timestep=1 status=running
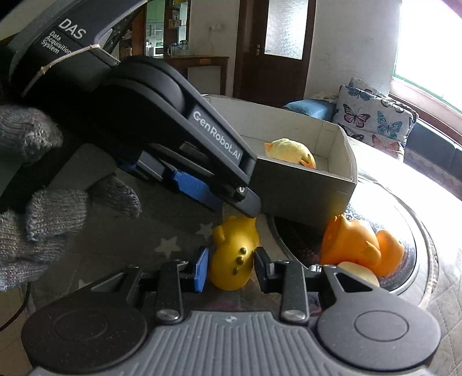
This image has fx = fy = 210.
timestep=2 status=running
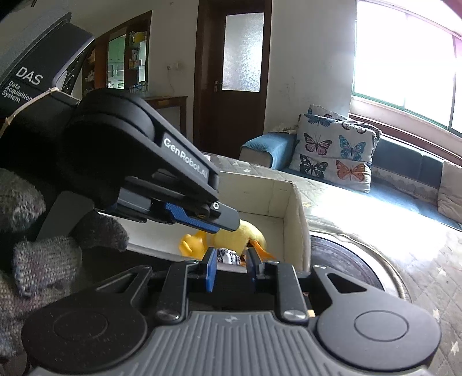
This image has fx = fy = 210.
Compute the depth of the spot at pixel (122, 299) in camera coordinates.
The spot at pixel (122, 299) sits about 5.9 cm away.

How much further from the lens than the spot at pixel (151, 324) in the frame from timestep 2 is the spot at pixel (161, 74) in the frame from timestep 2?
Close to 218.3 cm.

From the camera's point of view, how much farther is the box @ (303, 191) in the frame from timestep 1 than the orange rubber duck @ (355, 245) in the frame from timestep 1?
Looks like 4.0 cm.

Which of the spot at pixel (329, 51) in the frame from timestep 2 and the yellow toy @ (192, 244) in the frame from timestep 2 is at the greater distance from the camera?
It would be the spot at pixel (329, 51) in the frame from timestep 2.

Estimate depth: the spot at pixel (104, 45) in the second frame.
About 260.1 cm from the camera.

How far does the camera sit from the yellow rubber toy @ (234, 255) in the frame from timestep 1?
13.1 cm.

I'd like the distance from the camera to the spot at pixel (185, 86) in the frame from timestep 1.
The camera is 7.5 cm from the spot at pixel (185, 86) in the frame from timestep 1.

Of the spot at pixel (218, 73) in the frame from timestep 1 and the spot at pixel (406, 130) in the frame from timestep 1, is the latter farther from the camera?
no

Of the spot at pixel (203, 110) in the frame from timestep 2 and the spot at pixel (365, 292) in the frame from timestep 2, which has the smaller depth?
Should be the spot at pixel (365, 292) in the frame from timestep 2.

